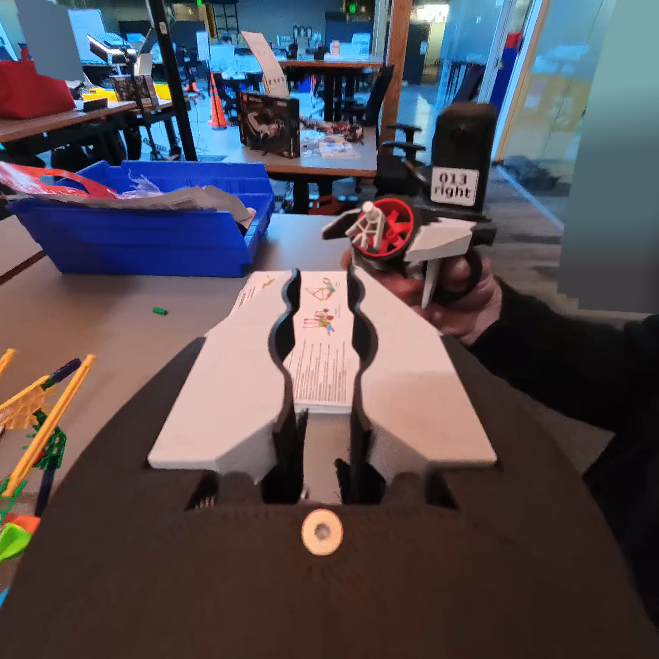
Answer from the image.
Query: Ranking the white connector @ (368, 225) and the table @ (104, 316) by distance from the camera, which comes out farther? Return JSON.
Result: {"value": "table"}
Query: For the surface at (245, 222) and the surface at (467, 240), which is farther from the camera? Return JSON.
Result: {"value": "surface at (245, 222)"}
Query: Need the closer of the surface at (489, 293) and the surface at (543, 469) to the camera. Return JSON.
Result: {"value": "surface at (543, 469)"}
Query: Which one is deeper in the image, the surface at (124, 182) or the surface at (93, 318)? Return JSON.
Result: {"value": "surface at (124, 182)"}
